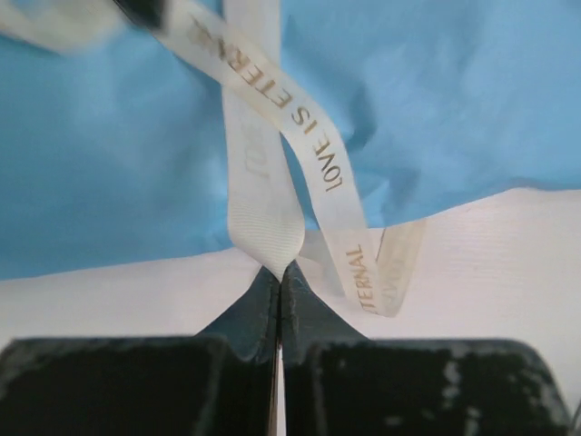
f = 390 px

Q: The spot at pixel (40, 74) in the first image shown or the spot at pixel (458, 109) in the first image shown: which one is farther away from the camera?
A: spot at pixel (458, 109) in the first image shown
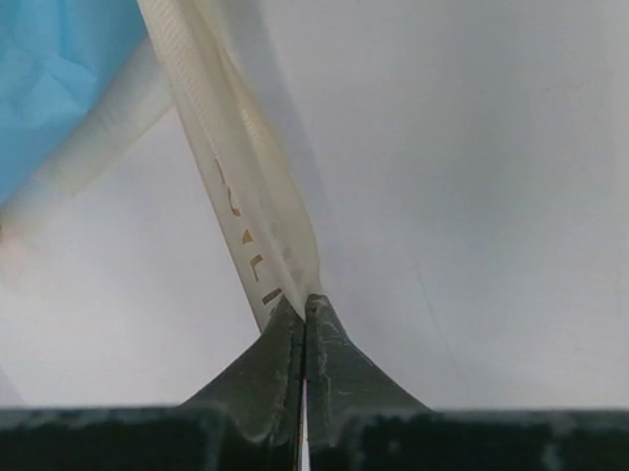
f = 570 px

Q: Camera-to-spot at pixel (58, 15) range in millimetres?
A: 155
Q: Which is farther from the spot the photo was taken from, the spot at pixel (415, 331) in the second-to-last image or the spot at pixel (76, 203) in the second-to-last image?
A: spot at pixel (415, 331) in the second-to-last image
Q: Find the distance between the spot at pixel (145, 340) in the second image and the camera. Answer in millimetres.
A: 282
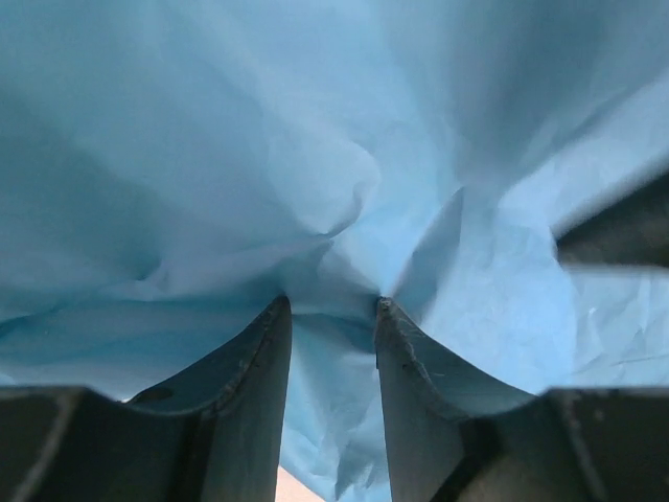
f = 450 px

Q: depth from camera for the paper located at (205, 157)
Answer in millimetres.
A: 124
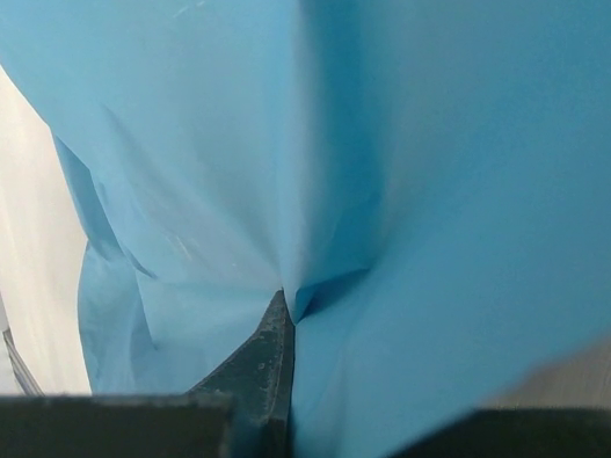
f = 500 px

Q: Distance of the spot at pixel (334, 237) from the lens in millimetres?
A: 149
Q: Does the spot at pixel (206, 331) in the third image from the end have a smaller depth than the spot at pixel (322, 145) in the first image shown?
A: Nope.
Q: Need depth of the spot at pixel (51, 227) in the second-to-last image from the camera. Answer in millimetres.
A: 118
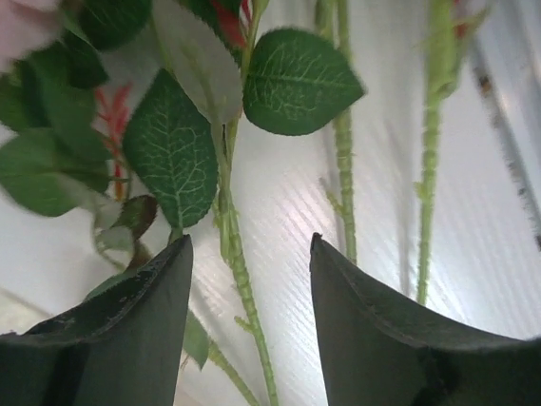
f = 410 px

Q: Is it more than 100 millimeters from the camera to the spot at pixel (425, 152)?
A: Yep.
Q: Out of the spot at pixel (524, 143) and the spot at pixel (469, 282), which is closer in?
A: spot at pixel (524, 143)
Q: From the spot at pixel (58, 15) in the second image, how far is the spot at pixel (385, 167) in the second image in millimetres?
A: 99
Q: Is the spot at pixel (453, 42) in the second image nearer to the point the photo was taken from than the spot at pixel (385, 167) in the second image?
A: Yep.
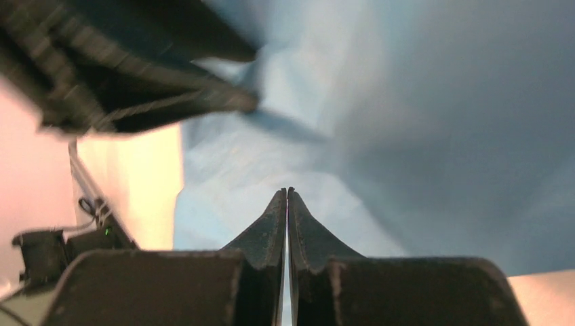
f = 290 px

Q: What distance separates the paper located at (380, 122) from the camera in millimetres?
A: 143
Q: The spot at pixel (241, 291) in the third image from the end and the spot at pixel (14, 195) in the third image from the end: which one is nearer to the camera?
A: spot at pixel (241, 291) in the third image from the end
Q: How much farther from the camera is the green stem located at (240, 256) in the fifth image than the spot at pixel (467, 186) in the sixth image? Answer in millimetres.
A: 78
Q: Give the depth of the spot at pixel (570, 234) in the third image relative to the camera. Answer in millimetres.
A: 140
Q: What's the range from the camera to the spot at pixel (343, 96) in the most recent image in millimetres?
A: 153
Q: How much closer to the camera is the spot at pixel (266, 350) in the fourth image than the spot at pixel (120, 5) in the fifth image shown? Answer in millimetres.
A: 31
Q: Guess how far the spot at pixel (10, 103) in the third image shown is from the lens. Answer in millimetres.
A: 107
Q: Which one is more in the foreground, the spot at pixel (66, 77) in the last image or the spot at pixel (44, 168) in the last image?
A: spot at pixel (66, 77) in the last image
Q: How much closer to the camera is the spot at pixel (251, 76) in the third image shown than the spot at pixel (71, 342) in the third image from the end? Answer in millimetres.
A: 307
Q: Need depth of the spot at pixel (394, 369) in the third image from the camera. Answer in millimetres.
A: 97
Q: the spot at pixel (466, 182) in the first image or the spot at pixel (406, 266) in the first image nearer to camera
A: spot at pixel (466, 182) in the first image
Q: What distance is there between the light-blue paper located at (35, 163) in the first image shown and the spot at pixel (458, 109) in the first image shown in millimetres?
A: 202
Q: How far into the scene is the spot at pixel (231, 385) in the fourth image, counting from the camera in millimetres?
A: 79
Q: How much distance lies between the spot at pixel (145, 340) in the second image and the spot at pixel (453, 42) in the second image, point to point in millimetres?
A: 221
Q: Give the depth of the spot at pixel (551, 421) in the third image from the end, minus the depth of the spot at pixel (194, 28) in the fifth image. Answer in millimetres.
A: -77
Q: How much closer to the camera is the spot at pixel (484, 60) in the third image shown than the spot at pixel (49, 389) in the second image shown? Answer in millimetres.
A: 285
